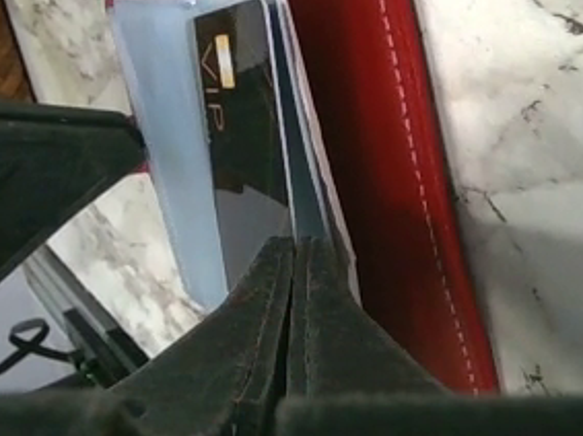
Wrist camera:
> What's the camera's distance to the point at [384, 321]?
0.172m
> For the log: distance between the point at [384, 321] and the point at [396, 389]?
0.092m
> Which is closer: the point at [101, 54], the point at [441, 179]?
the point at [441, 179]
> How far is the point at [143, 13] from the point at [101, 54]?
0.098m
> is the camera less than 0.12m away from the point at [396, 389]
yes
